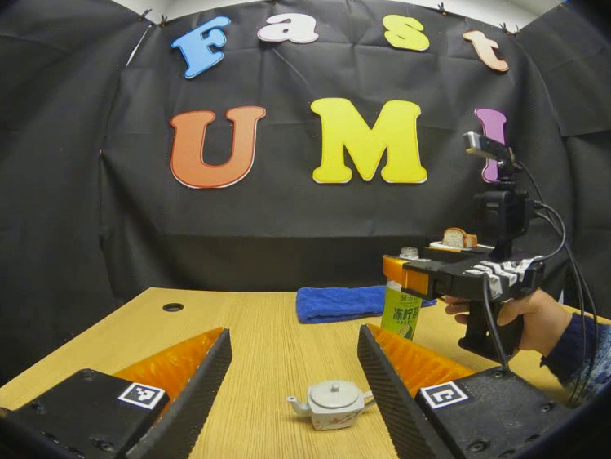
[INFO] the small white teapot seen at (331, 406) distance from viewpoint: 193 millimeters
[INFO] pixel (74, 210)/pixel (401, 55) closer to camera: pixel (74, 210)
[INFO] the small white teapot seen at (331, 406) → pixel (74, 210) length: 845 millimeters
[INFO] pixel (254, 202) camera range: 696 millimeters
